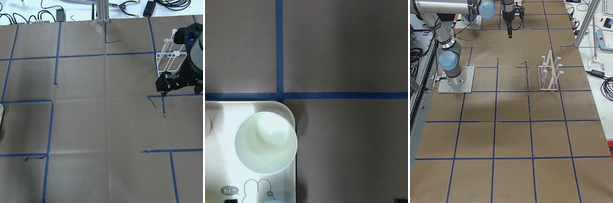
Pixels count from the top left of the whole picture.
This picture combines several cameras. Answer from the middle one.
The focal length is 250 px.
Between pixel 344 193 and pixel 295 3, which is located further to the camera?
pixel 344 193

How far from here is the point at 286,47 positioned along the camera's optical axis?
373 mm

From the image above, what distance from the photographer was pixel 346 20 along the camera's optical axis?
372 millimetres

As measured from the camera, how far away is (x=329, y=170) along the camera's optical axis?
15.41 inches

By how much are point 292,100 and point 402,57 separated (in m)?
0.172

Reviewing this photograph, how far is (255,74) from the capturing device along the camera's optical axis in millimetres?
376

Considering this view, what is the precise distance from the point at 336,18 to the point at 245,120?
0.196 metres

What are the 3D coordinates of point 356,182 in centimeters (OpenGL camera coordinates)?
(7.8, -12.8, -39.4)

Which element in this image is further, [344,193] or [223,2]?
[344,193]

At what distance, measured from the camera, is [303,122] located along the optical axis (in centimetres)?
38.4

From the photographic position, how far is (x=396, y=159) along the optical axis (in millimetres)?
392

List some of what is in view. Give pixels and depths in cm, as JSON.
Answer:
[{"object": "pale green cup", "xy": [265, 143], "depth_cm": 38.3}]

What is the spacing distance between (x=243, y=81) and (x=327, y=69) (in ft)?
0.411

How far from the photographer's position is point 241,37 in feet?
1.215

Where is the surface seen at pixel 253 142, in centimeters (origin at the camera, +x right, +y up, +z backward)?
(-7.8, -5.9, -36.6)

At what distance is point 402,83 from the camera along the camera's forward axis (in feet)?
1.253

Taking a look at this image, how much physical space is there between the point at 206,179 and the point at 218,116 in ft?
0.338
